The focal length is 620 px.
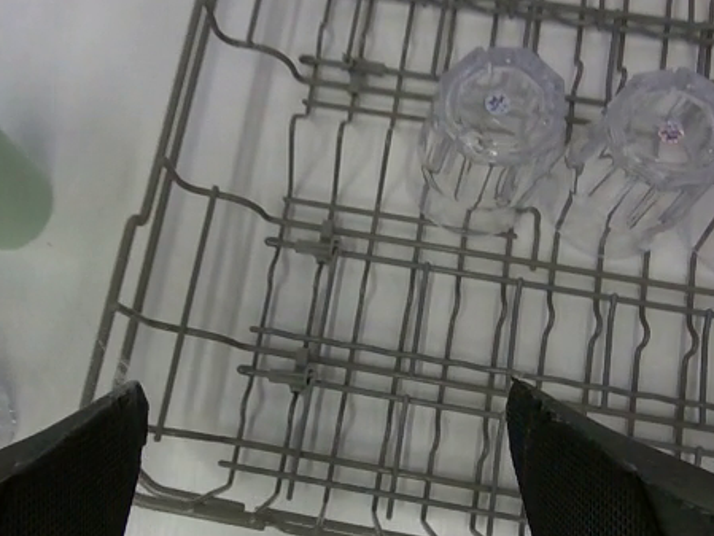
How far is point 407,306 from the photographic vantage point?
38.6 cm

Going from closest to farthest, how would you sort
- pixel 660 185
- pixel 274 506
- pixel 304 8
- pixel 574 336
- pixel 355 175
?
pixel 660 185, pixel 274 506, pixel 574 336, pixel 355 175, pixel 304 8

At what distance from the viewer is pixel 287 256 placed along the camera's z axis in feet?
1.312

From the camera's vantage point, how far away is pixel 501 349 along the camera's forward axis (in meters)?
0.385

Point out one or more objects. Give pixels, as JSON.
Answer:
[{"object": "grey wire dish rack", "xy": [304, 239]}]

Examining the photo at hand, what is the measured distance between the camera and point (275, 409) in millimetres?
374

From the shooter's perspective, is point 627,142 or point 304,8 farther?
point 304,8

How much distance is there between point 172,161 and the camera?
350mm

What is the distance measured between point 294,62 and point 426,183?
0.134 meters

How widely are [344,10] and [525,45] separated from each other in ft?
0.416

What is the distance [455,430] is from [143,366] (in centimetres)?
19.7

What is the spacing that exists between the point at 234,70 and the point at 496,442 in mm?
300

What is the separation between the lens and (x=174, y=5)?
44.8 cm

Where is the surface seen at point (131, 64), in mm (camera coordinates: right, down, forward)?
(-158, -142, 436)

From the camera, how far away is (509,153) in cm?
32.2

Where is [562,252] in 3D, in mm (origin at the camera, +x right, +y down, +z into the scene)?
(130, -10, 401)

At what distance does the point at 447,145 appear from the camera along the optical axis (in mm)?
331

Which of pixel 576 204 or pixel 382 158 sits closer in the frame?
pixel 576 204
